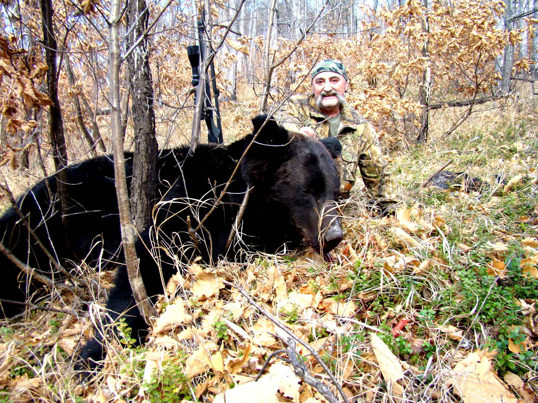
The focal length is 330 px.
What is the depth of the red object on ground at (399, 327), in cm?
209.8
